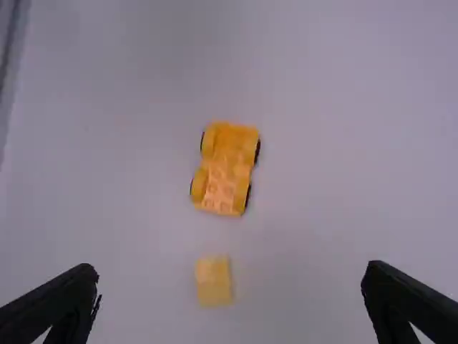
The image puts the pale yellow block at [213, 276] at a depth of 26.8 cm.
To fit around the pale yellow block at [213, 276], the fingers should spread 3.4 cm.
